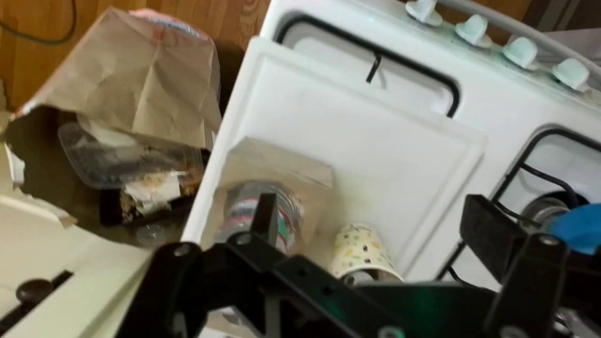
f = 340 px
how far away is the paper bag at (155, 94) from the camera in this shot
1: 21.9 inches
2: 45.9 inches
1: 21.9 inches
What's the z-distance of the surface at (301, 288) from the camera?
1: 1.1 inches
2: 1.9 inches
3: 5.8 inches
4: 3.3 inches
4: 3.3 inches
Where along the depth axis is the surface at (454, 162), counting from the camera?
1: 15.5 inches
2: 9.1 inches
1: 15.5 inches
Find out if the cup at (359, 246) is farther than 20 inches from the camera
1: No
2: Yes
1: No
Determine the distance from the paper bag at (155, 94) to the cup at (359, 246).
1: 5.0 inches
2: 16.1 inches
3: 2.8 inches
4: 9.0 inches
2: 16.1 inches
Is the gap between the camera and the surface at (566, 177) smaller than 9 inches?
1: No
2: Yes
1: No
